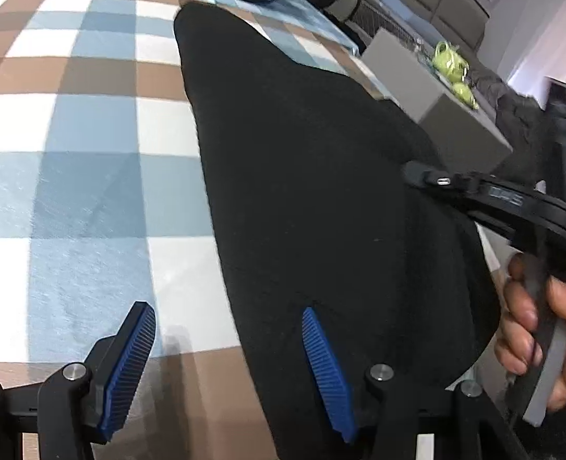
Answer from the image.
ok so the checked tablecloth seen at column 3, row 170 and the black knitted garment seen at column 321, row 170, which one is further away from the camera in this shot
The black knitted garment
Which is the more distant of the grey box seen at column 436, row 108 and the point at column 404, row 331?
The grey box seen at column 436, row 108
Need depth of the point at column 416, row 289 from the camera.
194 millimeters
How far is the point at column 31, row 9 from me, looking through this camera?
231 millimeters
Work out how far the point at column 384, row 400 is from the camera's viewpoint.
67 millimeters
